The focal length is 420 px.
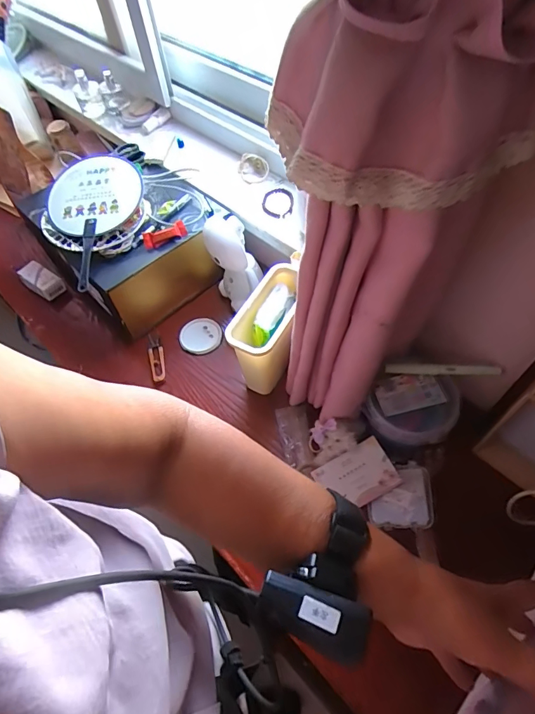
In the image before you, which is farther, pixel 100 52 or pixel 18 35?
pixel 18 35

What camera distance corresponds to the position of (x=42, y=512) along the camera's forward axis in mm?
197

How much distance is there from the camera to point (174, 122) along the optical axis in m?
0.886

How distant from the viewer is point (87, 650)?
17.1cm

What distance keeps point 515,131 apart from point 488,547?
444mm

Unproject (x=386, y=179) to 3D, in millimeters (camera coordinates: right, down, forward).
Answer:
(79, -117, 277)

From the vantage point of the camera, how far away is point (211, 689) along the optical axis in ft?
0.944

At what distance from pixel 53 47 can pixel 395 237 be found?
45.39 inches

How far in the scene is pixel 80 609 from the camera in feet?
0.597

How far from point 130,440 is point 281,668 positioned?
3.629 feet

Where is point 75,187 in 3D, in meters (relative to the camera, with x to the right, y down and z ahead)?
(-0.313, -0.277, 0.688)

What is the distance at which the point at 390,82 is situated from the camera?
0.230 meters

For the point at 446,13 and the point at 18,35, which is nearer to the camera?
the point at 446,13

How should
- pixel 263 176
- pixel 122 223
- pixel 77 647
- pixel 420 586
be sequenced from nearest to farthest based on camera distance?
1. pixel 77 647
2. pixel 420 586
3. pixel 122 223
4. pixel 263 176

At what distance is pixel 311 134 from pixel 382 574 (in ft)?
0.949

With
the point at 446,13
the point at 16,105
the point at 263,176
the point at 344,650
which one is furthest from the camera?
the point at 16,105

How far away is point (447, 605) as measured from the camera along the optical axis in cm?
27.7

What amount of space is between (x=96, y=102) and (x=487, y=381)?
0.944 meters

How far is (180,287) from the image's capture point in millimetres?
768

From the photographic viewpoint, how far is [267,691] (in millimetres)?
1072

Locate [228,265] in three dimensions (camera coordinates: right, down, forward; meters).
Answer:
(-0.060, -0.141, 0.648)

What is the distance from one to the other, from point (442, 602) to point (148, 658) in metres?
0.187

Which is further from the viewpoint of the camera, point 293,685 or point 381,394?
point 293,685
